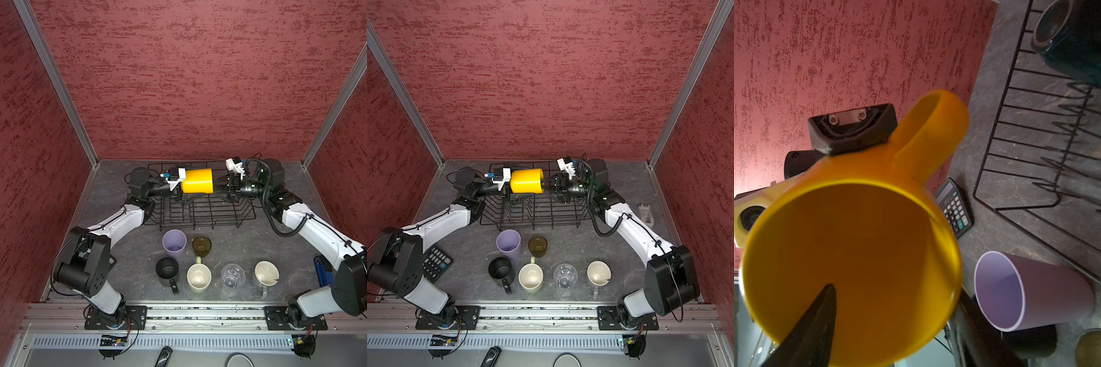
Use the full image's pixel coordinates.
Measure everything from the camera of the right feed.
> what sideways move puts the gripper in line with the teal mug located at [1096, 45]? (Unit: centimeters)
22.0 right
> How far forward until the jaws are level with the teal mug located at [1096, 45]? (Unit: centimeters) Leave out the unit.
19.6
> To aim straight at the teal mug located at [1096, 45], how far up or down in the gripper's own frame should the gripper travel? (Unit: centimeters)
10.8 up
